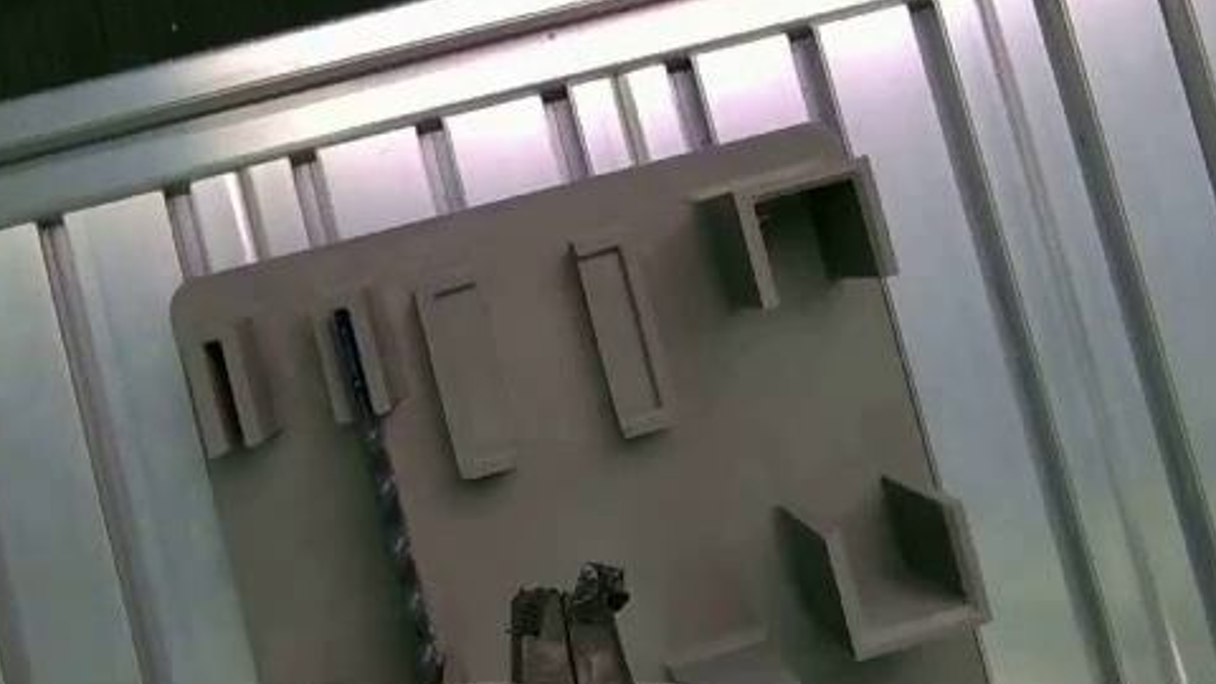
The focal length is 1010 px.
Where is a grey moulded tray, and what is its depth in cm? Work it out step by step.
Location: (634, 371)
Edge pixels: (244, 608), (920, 437)
Size in the image = sqrt((920 - 244)**2 + (608 - 437)**2) = 697 px
Actual size ~ 20.6 cm
Depth = focal length * actual size / size in the image = 1010 * 20.6 / 697 = 29.9 cm
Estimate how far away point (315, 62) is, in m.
0.307
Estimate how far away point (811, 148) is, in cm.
30.6
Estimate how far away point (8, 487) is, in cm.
29.8
